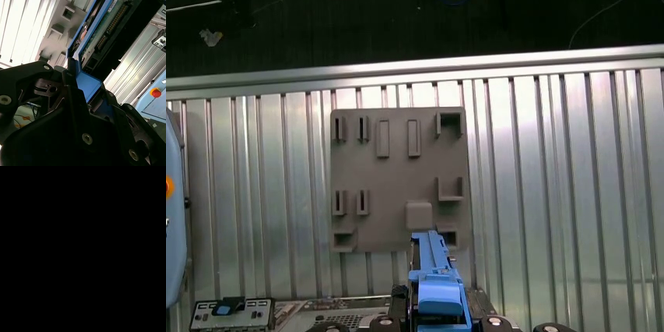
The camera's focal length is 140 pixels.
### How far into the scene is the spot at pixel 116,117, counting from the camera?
9.6 centimeters

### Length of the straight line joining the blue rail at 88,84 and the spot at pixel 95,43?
4.1 centimeters

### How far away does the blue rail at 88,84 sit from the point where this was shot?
13.4 centimeters

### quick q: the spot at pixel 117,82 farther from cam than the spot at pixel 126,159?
yes

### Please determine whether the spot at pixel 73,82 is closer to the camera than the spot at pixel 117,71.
yes

